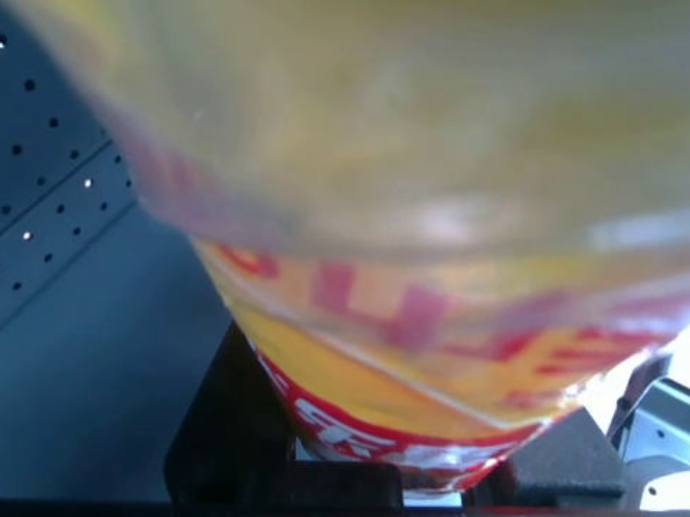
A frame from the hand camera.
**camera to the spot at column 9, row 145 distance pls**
242 millimetres

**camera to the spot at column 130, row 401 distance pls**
268 millimetres

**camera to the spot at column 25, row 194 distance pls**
261 millimetres

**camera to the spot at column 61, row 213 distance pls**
289 millimetres

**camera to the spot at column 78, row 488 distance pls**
243 millimetres

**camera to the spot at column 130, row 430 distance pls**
260 millimetres

